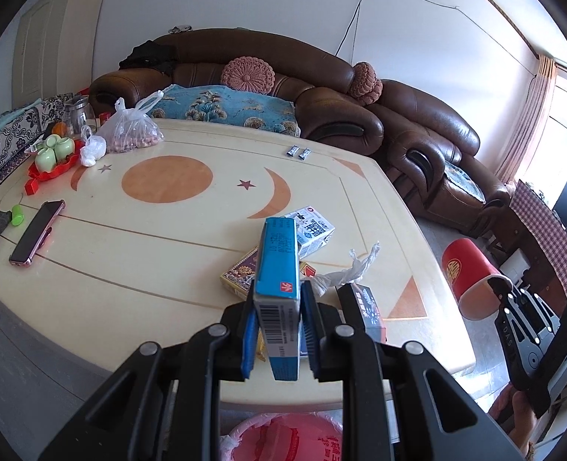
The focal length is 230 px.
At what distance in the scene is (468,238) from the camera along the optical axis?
1610 mm

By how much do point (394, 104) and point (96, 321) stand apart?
207.4 cm

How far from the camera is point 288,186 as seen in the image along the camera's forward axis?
51.5 centimetres

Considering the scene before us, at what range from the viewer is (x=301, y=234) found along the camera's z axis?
1.124ft

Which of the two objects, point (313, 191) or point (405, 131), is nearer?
point (313, 191)

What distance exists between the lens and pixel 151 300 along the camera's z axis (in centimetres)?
24.8

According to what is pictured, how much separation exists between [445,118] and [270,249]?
2.285 m

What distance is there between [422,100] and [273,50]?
128.7cm

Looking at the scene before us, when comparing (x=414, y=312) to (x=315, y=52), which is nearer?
(x=414, y=312)

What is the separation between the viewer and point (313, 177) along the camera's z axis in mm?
577

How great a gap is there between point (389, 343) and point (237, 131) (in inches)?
28.35

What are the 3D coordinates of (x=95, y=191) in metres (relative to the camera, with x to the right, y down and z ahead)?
(-0.391, -0.081, 0.352)

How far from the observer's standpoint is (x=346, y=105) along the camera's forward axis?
40.82 inches

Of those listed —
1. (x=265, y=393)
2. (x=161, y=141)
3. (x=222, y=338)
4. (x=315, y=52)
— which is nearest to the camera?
(x=222, y=338)

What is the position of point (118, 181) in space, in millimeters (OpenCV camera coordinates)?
(-358, -108, 394)

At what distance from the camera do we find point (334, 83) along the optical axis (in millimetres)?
1432

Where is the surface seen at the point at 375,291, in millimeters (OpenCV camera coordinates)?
(153, 100, 350)

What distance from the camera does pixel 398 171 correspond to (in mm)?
1272

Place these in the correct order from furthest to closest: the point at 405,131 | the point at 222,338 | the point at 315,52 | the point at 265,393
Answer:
the point at 315,52
the point at 405,131
the point at 265,393
the point at 222,338

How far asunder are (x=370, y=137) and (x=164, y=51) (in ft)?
5.155

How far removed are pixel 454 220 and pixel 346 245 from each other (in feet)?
5.307

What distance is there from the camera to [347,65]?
1.390 meters

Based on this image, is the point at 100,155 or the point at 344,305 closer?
the point at 344,305
